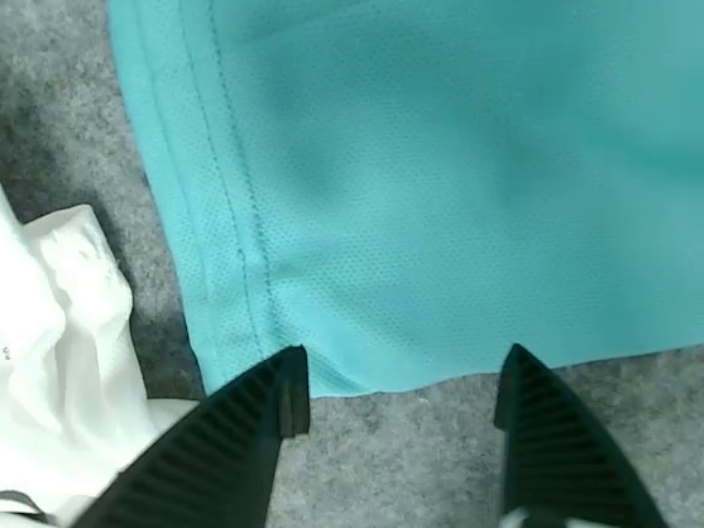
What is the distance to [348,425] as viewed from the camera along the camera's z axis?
19.6cm

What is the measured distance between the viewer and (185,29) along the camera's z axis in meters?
0.14

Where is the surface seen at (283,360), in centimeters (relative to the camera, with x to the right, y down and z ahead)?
(-1.5, 2.1, 12.1)

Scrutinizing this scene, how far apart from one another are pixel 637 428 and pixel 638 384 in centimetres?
2.0

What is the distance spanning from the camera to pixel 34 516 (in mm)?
179

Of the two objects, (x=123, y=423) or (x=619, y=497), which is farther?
(x=123, y=423)

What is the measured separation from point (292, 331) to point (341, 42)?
0.272 feet

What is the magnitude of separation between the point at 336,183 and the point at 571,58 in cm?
6.8

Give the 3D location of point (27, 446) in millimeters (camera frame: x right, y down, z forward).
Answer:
(-88, 50, 154)

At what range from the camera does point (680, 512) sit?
22.1 cm

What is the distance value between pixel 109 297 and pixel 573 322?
138 mm

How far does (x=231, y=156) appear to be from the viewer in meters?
0.15

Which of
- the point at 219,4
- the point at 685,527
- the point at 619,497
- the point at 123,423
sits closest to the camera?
the point at 619,497

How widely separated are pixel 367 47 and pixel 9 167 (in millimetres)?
101

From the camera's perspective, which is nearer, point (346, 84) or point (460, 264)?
point (346, 84)

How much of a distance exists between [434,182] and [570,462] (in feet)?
0.29

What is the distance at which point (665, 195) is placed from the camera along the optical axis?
0.16m

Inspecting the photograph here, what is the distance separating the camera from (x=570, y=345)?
0.598ft

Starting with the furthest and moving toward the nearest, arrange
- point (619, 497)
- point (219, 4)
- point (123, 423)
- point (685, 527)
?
point (685, 527) > point (123, 423) > point (219, 4) > point (619, 497)

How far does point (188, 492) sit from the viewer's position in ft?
0.29

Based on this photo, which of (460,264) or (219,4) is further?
(460,264)

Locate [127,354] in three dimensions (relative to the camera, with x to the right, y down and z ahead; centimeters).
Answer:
(-6.7, 2.7, 16.8)

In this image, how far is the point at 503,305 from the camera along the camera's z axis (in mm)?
173
